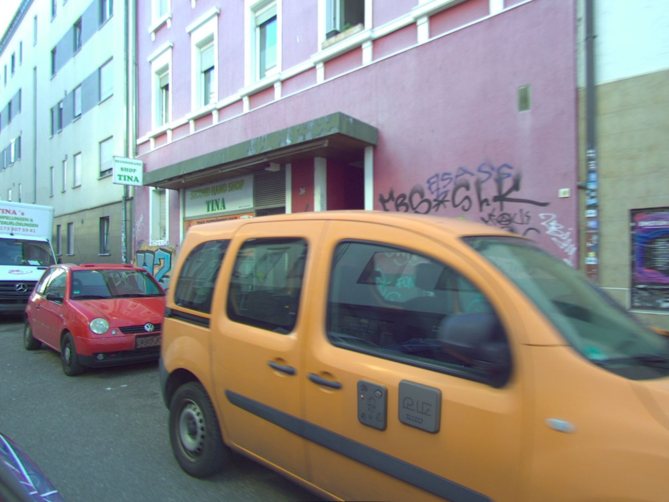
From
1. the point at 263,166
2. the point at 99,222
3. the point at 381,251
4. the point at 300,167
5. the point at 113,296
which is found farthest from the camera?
the point at 99,222

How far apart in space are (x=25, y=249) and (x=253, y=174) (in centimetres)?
762

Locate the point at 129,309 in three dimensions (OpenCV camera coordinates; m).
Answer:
(-2.79, 0.77, 5.78)

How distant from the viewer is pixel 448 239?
184 centimetres

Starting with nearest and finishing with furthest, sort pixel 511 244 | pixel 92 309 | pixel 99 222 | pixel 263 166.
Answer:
pixel 511 244, pixel 92 309, pixel 263 166, pixel 99 222

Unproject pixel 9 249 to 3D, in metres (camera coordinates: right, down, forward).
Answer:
(-9.04, -0.03, 11.90)

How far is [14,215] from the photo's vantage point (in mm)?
11978

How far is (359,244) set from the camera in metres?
2.18

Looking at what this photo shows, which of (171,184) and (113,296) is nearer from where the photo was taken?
(113,296)

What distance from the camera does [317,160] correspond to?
7.90 meters

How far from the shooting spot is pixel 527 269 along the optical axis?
1.65 m

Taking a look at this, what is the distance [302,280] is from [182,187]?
27.3 feet

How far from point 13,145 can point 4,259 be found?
2190 centimetres

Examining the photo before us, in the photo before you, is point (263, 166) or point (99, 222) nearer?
point (263, 166)

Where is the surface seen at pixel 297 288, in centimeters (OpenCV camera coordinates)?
(-36, 37, 415)

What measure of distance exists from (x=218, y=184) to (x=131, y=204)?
5.33m

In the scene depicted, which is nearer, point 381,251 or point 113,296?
point 381,251

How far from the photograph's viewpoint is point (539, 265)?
172cm

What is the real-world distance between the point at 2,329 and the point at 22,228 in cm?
396

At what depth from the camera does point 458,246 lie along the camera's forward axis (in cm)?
165

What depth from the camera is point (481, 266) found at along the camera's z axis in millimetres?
1703

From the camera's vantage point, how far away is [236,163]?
27.2 feet

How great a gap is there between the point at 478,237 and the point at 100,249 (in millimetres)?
17314
